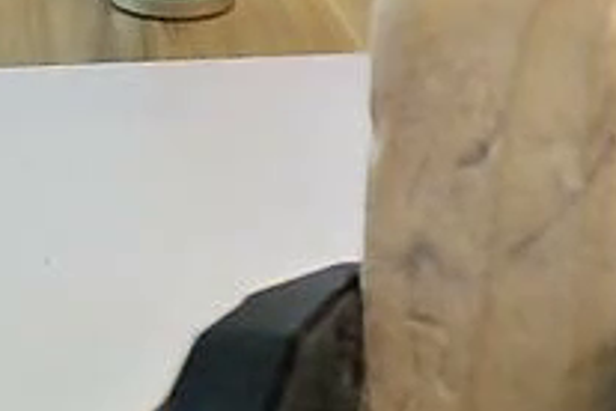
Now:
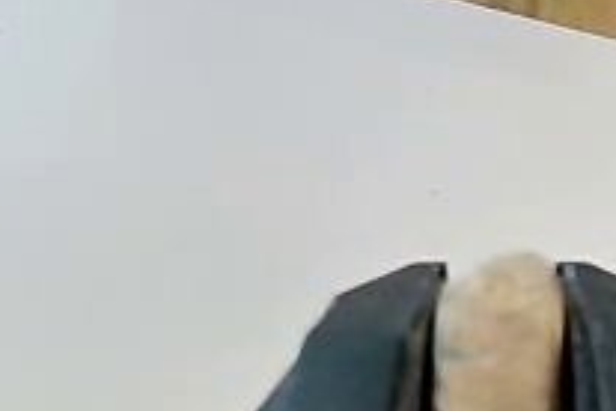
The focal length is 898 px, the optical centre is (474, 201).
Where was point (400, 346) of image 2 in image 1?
on the gripper
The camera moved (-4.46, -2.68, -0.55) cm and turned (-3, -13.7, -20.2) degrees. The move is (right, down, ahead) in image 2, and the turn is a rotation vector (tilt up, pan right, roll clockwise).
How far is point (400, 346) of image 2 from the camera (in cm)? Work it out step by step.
Same point in image 1: it moves with the camera, so can't triangulate
Depth ≈ 7.5 cm
